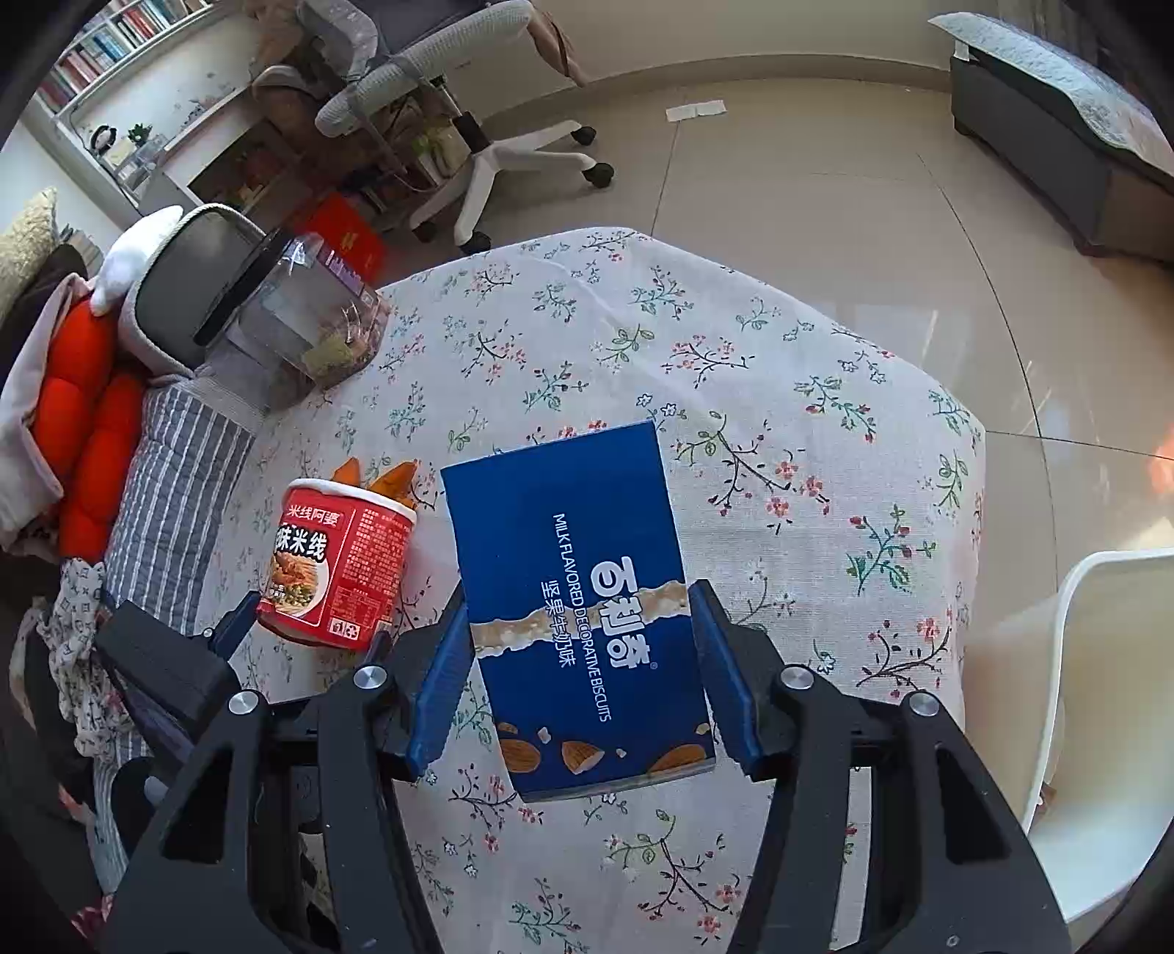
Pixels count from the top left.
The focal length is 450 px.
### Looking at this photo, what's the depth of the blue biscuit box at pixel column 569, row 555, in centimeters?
That's 10.3cm.

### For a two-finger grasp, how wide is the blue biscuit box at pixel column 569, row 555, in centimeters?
5.2cm

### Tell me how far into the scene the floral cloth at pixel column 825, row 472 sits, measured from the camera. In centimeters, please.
Roughly 19.1cm from the viewpoint.

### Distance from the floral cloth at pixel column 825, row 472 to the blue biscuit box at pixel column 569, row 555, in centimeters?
Somewhere around 14.6cm.

